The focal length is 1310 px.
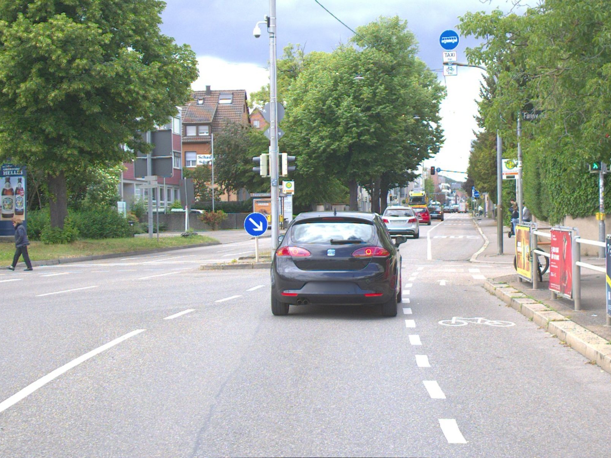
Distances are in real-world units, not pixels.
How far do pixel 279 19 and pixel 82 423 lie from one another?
27220 mm

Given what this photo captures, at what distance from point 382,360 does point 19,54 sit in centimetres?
3382

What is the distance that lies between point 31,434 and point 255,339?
633 cm

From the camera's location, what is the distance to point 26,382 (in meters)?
11.3

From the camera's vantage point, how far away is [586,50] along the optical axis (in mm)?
23371

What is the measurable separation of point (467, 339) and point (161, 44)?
34705 millimetres

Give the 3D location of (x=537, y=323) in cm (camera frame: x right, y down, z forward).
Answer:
(304, 123, 1712)

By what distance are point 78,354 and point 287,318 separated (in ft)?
15.4

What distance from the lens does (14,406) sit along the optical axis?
9.92 meters

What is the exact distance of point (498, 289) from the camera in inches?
925

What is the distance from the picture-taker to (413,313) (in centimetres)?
1858

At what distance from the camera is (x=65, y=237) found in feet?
159

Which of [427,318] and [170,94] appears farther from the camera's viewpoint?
[170,94]

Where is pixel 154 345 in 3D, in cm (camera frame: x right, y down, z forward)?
(-164, 126, 1427)

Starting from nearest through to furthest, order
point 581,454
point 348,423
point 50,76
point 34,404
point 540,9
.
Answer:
1. point 581,454
2. point 348,423
3. point 34,404
4. point 540,9
5. point 50,76

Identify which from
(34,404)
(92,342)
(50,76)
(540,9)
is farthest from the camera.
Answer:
(50,76)

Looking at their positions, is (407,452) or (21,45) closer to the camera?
(407,452)

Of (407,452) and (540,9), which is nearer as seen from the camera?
(407,452)

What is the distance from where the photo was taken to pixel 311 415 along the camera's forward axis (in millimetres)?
9589

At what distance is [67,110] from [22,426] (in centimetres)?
3803

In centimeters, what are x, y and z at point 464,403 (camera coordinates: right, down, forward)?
(124, 136, 1021)

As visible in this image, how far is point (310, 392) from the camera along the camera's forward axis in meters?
10.7

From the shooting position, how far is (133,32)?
46424 millimetres
